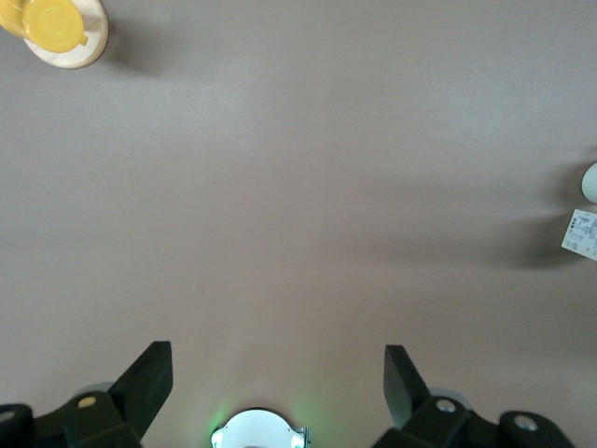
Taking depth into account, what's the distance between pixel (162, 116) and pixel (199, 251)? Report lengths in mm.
About 237 mm
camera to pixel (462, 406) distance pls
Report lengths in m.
About 0.105 m
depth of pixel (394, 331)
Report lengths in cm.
About 68.4 cm
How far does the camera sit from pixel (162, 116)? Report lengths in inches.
About 23.3 in
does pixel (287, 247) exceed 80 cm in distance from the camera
No
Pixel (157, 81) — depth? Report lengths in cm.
About 57.8 cm
